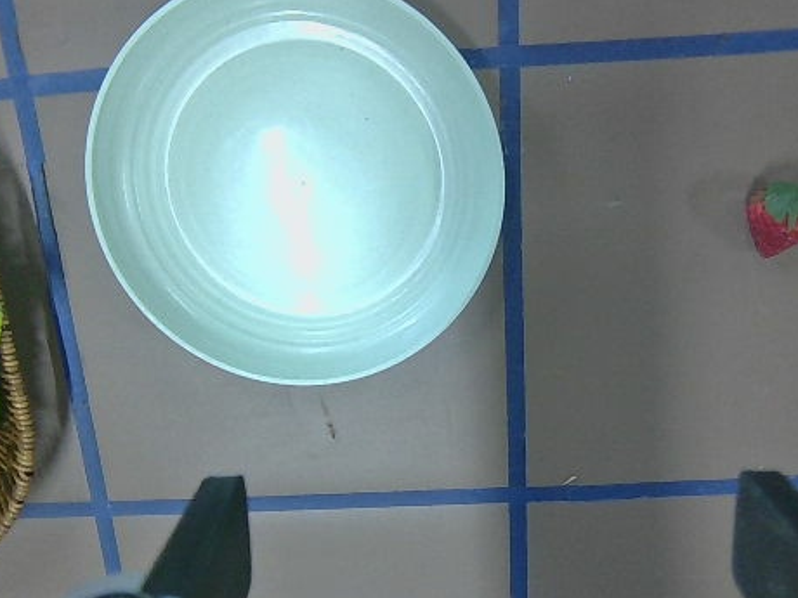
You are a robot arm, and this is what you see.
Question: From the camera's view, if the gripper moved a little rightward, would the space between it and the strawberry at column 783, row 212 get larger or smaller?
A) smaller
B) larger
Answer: A

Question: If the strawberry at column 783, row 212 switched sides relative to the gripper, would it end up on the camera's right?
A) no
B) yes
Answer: A

